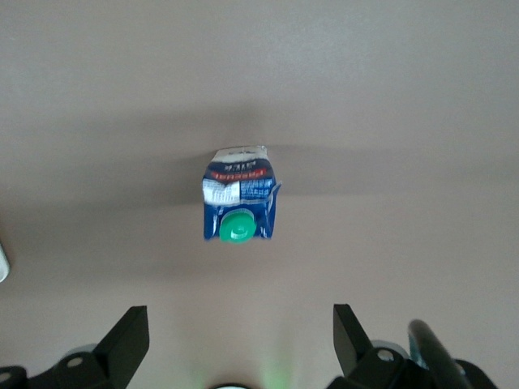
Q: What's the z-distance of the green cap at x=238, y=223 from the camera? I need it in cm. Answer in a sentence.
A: From the lens, the green cap at x=238, y=223 is about 29.3 cm away.
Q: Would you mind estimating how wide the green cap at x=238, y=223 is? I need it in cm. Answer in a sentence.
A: Width-wise, the green cap at x=238, y=223 comes in at 3.4 cm.
